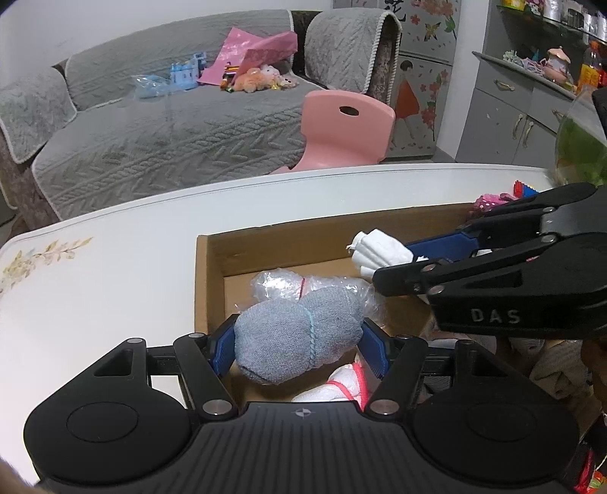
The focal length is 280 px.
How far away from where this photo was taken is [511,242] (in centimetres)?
13.5

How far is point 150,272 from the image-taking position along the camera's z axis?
23.3 centimetres

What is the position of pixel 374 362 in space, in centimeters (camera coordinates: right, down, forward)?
(3.0, 4.3, 11.1)

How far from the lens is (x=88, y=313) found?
197 millimetres

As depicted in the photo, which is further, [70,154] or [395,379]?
[70,154]

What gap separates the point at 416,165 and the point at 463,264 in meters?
0.323

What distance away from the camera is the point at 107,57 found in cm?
83.2

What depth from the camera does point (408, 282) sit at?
136 millimetres

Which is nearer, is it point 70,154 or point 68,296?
point 68,296

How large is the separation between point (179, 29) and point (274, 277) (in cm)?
139.7

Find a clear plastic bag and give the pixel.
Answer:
[280, 283]

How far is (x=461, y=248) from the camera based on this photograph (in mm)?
156

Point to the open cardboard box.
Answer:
(213, 262)

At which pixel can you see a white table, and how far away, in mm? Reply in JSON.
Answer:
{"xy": [113, 274], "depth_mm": 228}

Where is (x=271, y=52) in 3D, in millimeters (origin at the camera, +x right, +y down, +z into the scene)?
(-127, -829, 916)

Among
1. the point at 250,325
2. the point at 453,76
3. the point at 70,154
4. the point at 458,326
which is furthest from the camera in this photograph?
the point at 453,76

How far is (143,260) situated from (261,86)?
0.908 meters

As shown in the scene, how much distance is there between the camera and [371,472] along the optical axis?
0.041 meters

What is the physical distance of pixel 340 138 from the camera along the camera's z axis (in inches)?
29.71

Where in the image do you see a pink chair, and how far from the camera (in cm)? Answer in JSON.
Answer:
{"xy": [341, 129], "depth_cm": 73.2}

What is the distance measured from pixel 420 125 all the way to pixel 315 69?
61.2 cm
